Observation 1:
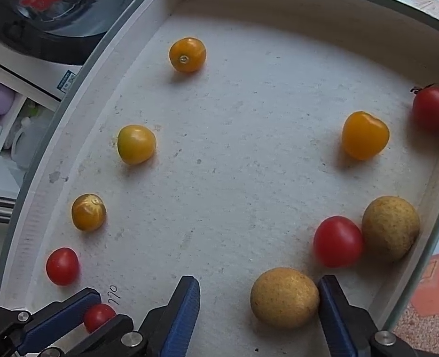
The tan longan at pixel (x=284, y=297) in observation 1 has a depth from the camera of 10.1 centimetres.
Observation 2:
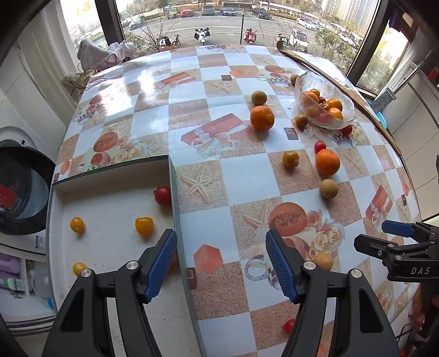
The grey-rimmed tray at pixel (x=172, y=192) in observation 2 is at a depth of 16.7 centimetres.
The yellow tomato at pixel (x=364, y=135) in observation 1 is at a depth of 11.0 centimetres.
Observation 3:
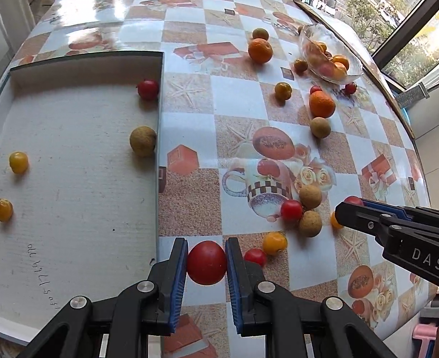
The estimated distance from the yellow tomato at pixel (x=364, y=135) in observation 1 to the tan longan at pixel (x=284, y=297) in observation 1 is 7.5 centimetres.
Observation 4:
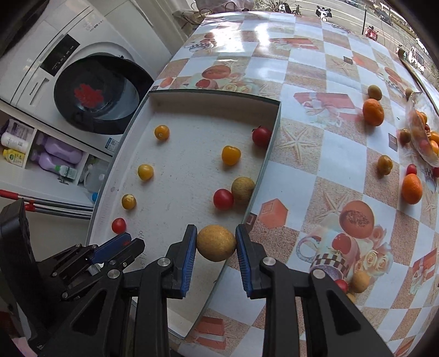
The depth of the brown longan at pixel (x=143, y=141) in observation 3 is 17.9 centimetres.
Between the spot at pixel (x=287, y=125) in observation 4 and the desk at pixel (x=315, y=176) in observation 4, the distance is 7.1 centimetres.
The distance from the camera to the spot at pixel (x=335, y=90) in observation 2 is 23.9 centimetres.
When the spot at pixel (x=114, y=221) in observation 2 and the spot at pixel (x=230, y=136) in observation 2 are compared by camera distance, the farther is the spot at pixel (x=230, y=136) in observation 2.
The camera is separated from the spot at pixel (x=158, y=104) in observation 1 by 17.2 centimetres.
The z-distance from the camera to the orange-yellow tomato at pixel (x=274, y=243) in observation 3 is 18.6 centimetres.
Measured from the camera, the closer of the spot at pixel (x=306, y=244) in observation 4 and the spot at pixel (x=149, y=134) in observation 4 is the spot at pixel (x=306, y=244) in observation 4.
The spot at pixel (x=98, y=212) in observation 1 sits 15.4 centimetres from the camera.
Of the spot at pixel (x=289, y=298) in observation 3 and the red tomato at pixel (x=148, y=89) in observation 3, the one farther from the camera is the red tomato at pixel (x=148, y=89) in observation 3.
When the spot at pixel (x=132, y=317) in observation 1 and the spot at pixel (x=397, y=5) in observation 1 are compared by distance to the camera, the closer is the spot at pixel (x=397, y=5) in observation 1.
